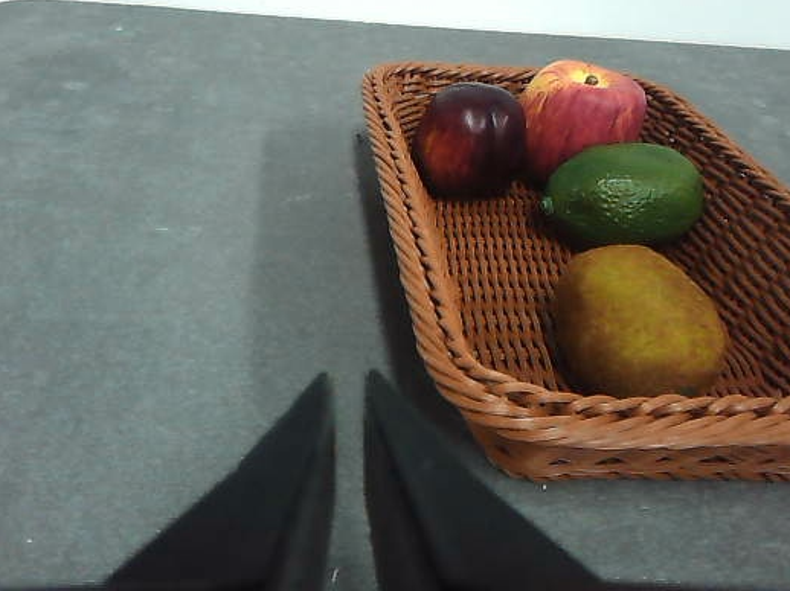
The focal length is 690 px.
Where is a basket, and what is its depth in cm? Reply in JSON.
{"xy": [461, 363], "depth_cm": 20.7}
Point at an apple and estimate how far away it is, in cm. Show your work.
Location: (583, 115)
Edges: (524, 131), (637, 83)
Size in pixels = √((637 - 524)² + (131 - 83)²) = 123 px
True size ≈ 6.7 cm
Distance = focal length · true size / size in pixels = 690 · 6.7 / 123 = 37.6 cm
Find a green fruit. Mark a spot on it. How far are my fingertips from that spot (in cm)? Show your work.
Where the fingertips would meet: at (355, 392), depth ≈ 12.3 cm
Green fruit: at (624, 194), depth ≈ 33.5 cm
Ahead = object depth - fingertip depth = 33.5 - 12.3 = 21.2 cm
Right of the fingertips ≈ 13.2 cm
Down from the fingertips ≈ -4.5 cm
Total distance = √(ahead² + right² + down²) = √(21.2² + 13.2² + (-4.5)²) = 25.4 cm
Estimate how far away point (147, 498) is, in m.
0.231
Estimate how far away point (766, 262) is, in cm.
31.4
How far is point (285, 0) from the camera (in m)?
0.695
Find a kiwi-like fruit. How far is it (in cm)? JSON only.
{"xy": [636, 322], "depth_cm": 25.3}
